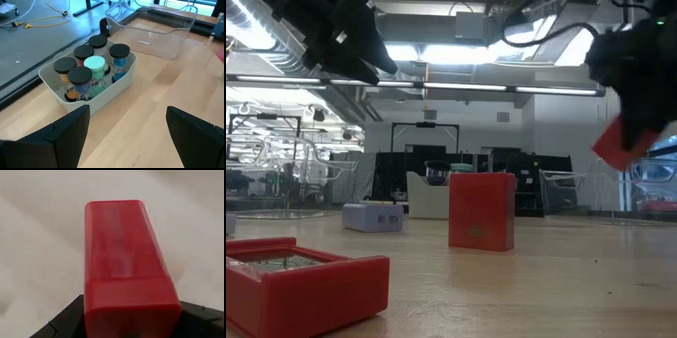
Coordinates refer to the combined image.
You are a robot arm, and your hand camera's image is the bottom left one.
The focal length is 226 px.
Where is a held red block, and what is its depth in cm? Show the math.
Location: (125, 275)
Endpoints: (85, 286), (171, 281)
Apparent span = sqrt((171 - 85)^2 + (286 - 281)^2) = 86 px
Actual span: about 2.9 cm
Distance = focal length * actual span / apparent span = 226 * 2.9 / 86 = 7.6 cm
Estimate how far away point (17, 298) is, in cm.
21.4
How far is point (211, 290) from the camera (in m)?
0.194
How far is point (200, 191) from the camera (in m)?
0.189
